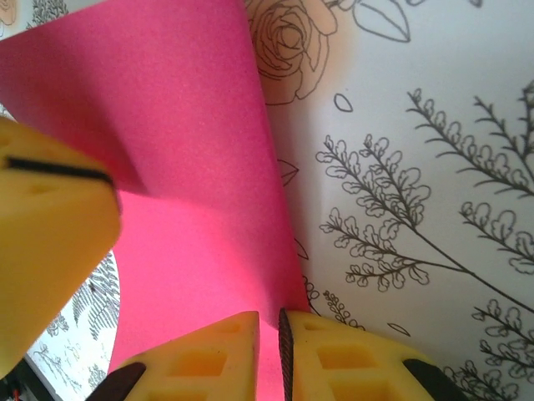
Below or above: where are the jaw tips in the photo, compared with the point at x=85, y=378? above
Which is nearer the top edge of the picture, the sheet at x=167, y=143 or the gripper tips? the sheet at x=167, y=143
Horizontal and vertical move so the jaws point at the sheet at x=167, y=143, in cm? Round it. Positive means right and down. -3, -5
